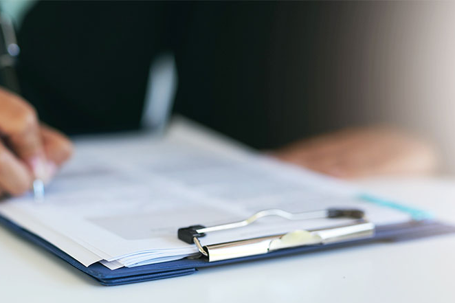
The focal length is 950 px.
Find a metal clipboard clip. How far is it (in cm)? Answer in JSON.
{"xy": [280, 238], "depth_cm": 52.5}
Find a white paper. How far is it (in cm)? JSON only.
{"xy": [172, 196], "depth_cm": 62.6}
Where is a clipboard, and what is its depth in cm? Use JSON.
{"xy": [242, 249], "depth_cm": 51.3}
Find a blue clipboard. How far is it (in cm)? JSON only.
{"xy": [197, 265], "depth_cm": 50.4}
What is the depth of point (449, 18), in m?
0.894
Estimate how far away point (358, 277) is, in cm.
51.6
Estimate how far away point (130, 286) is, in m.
0.496
